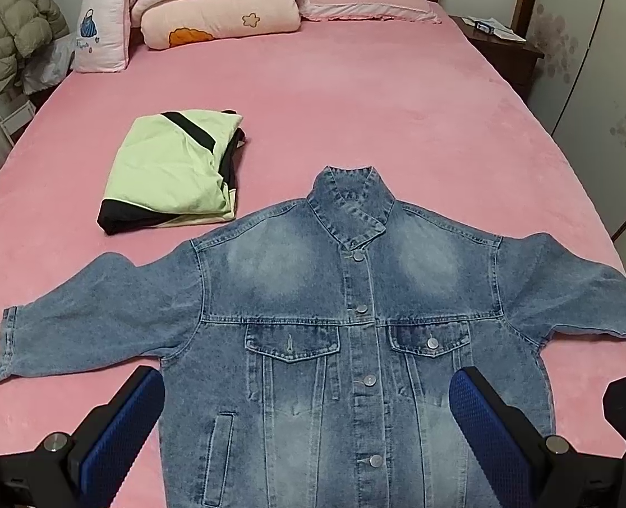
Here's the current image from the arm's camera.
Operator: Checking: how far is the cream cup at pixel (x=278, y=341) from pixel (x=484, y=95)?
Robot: There isn't a cream cup in this view.
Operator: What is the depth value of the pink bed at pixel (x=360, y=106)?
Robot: 80.1 centimetres
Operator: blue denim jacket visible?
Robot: yes
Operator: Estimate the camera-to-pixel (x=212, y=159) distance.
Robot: 60.5 centimetres
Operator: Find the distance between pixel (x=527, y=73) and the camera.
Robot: 142.7 centimetres
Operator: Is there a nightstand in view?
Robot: yes
